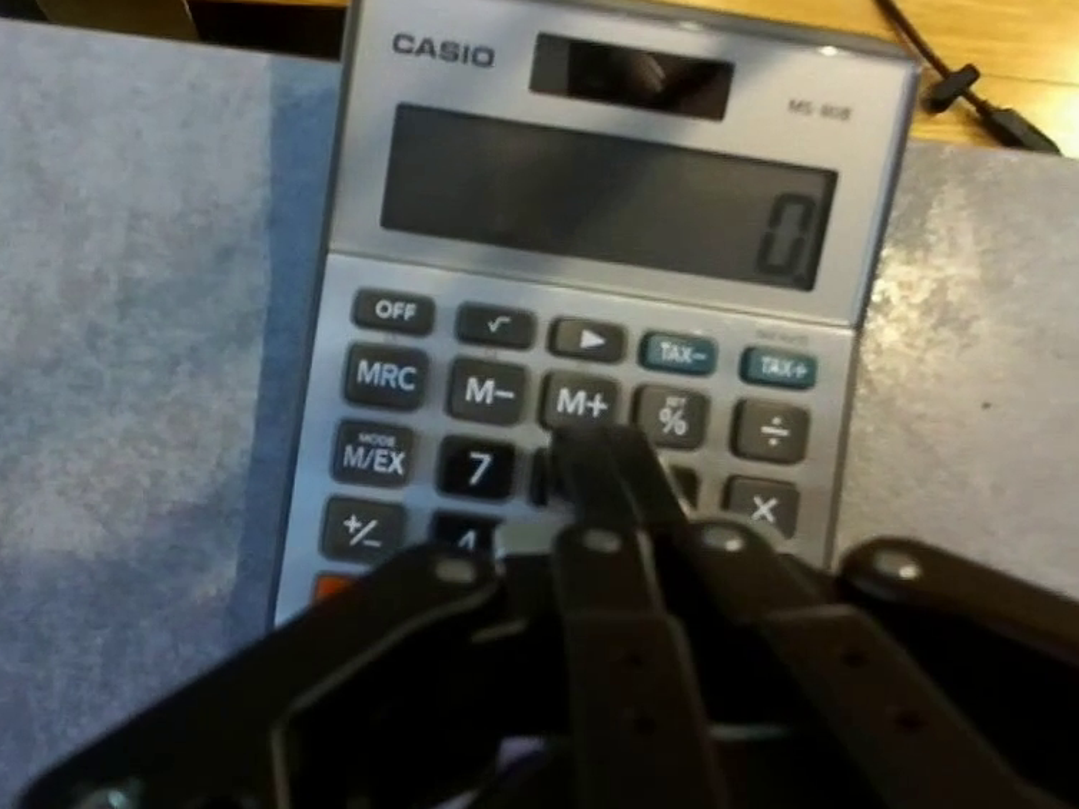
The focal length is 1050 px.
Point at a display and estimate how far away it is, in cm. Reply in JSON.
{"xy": [501, 183], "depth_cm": 19.1}
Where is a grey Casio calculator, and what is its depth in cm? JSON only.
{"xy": [616, 158], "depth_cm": 19.1}
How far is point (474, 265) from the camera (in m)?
0.194
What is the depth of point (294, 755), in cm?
9.4
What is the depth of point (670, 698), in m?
0.091
